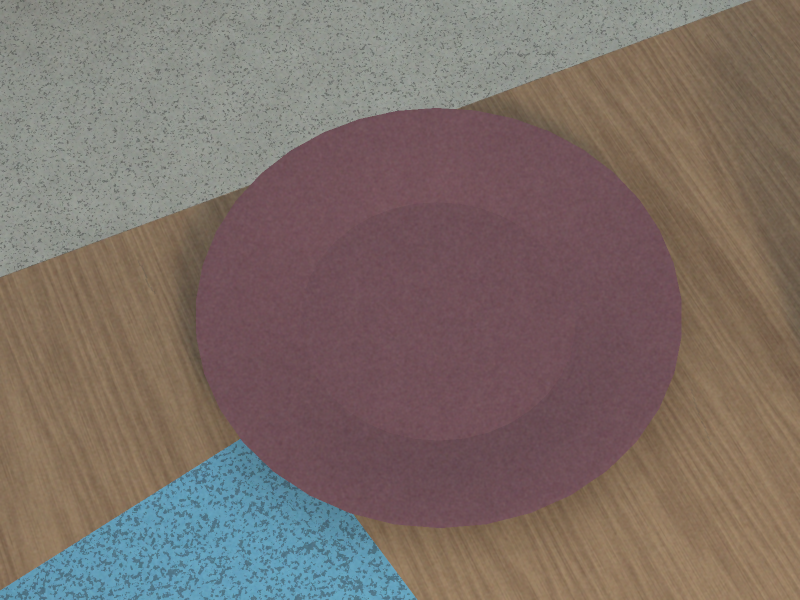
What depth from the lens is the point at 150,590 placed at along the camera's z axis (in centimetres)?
71.8

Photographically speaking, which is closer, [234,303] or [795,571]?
[795,571]

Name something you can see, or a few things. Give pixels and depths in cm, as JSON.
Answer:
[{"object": "plate", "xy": [438, 317], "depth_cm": 79.1}]

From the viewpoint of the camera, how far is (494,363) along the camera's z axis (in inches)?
30.55

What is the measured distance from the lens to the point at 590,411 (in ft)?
2.467

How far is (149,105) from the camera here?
2.071 m

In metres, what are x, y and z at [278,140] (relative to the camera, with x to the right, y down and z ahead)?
(-0.170, -0.223, 2.036)

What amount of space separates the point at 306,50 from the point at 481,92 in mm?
265

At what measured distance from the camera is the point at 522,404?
0.763 meters

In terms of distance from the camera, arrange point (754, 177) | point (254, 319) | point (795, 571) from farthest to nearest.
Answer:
point (754, 177)
point (254, 319)
point (795, 571)

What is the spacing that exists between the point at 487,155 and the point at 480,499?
0.700 feet

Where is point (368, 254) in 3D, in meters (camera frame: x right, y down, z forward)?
(-0.018, -0.025, 0.812)

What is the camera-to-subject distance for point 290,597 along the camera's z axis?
715 mm

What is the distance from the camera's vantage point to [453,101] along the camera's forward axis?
2.067 metres

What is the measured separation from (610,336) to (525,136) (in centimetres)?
13.3

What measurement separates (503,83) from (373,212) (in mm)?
1293

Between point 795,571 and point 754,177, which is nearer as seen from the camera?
point 795,571

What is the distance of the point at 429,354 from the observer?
0.779m
